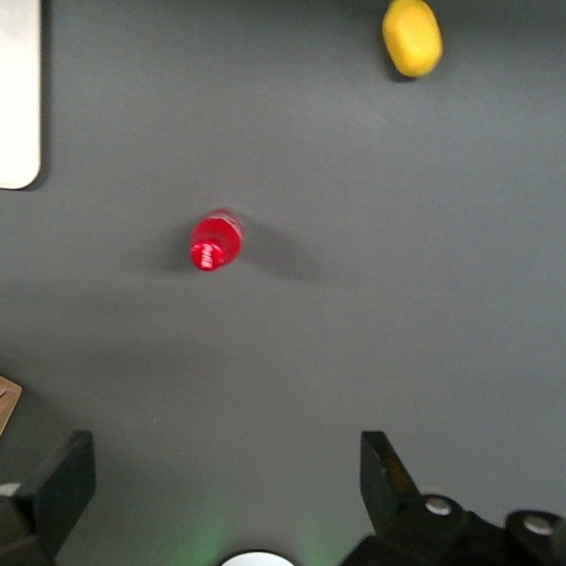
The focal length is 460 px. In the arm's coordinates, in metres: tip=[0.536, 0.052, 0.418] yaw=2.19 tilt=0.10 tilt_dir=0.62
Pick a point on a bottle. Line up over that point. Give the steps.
Bottle: pixel (217, 235)
Where the gripper would land: (244, 249)
Error right in the picture ≈ -0.021 m
Error up in the picture ≈ 0.037 m
Picture right, in the arm's axes = (cos(yaw), sin(yaw)) = (cos(2.19), sin(2.19)) = (-0.580, 0.814)
Picture up, in the arm's axes = (-sin(yaw), cos(yaw)) = (-0.814, -0.580)
Move = error right · picture right + error up · picture up = -0.021 · (-0.580, 0.814) + 0.037 · (-0.814, -0.580) = (-0.018, -0.039) m
Target = tip + move = (0.536, 0.052) + (-0.018, -0.039) = (0.518, 0.013) m
Length of the move = √((-0.018)² + (-0.039)²) = 0.043 m
Lined up before moving (within 0.02 m)? 0.043 ≥ 0.02, so no
